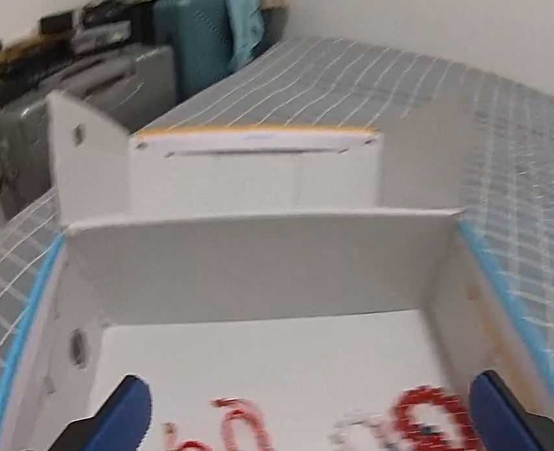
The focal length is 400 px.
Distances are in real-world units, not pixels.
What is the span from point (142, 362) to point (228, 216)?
0.504ft

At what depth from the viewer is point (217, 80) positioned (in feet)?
3.383

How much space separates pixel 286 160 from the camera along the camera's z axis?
52.8cm

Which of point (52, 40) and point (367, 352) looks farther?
point (52, 40)

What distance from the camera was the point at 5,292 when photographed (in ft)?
1.253

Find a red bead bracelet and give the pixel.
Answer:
(435, 422)

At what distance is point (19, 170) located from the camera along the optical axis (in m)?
0.653

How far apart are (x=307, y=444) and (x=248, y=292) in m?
0.140

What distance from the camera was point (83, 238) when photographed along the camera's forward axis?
0.297 meters

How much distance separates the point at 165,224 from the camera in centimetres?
29.9

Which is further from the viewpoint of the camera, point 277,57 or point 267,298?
point 277,57

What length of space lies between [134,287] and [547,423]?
0.323 meters

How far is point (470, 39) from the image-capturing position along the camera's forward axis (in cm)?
100.1

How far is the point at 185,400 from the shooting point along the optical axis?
29.9 centimetres

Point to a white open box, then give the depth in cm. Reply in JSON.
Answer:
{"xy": [246, 292], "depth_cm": 34.7}

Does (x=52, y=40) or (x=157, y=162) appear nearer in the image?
(x=157, y=162)

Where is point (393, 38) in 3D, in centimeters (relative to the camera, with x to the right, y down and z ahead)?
(34.7, -59.2, 111.3)

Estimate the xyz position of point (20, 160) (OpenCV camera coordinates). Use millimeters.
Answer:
(-483, -136, 637)

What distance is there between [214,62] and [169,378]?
0.887 m
